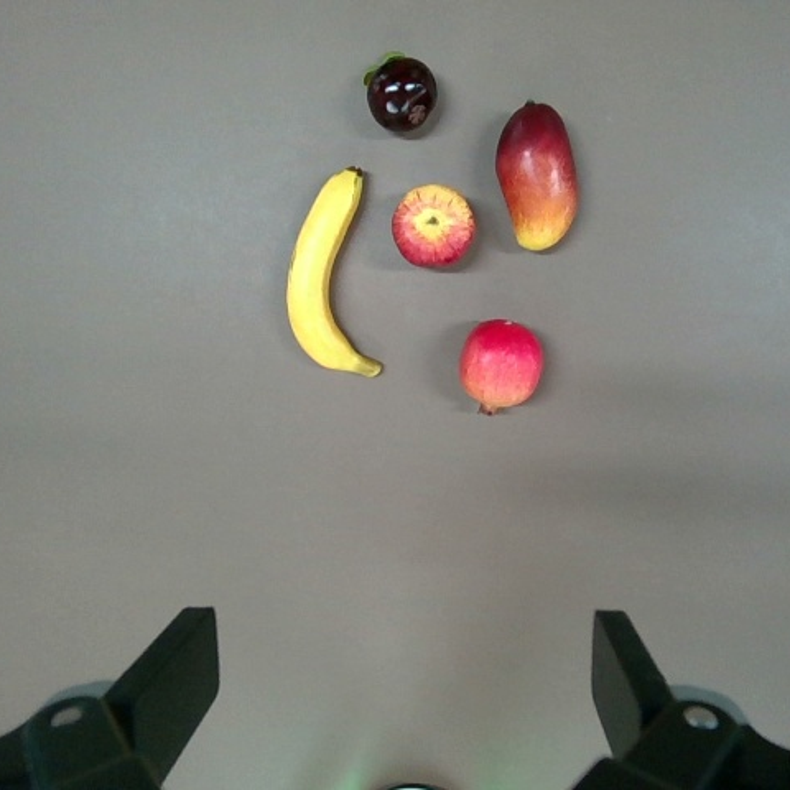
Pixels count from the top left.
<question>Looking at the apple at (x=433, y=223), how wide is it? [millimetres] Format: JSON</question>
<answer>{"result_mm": 70}</answer>
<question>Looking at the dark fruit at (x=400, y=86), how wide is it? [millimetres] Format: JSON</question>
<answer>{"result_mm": 61}</answer>
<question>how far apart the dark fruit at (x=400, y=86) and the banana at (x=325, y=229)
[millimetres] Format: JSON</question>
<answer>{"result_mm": 137}</answer>
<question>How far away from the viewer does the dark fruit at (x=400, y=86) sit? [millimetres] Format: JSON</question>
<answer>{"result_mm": 537}</answer>
